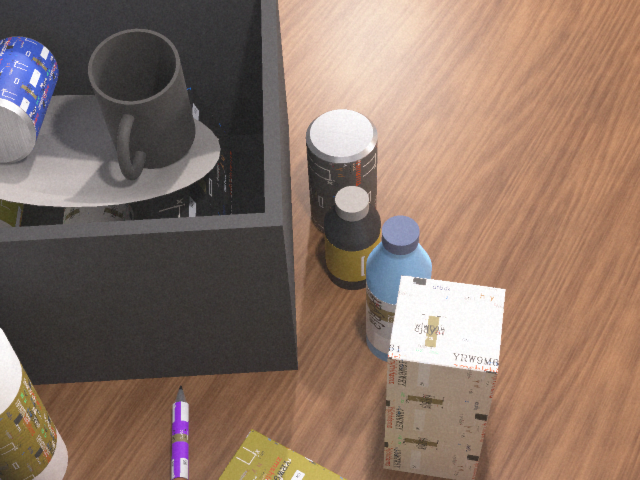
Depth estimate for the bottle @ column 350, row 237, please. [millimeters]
928
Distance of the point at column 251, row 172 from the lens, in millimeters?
1078
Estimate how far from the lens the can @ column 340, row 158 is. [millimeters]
930
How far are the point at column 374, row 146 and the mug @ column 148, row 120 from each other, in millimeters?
210
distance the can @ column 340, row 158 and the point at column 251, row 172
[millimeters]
173
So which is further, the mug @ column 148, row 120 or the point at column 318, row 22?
point at column 318, row 22
